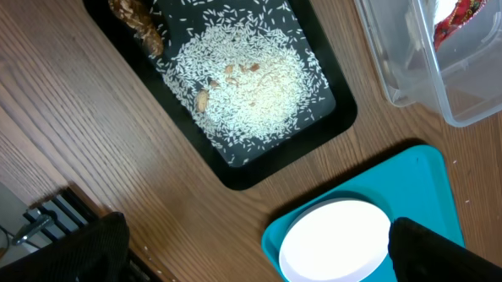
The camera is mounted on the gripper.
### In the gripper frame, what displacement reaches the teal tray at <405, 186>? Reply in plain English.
In the end effector's own frame, reaching the teal tray at <405, 186> takes a move of 0.229 metres to the right, 0.198 metres down and 0.281 metres forward.

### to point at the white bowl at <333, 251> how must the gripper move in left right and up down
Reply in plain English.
Roughly 0.120 metres to the right and 0.309 metres down.

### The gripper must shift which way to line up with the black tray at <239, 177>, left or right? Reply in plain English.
Left, judging by the image.

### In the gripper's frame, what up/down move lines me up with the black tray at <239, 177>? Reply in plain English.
In gripper coordinates, the vertical correction needed to align with the black tray at <239, 177> is 0.144 metres down.

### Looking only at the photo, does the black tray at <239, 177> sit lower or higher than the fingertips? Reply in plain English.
The black tray at <239, 177> is higher in the photo.

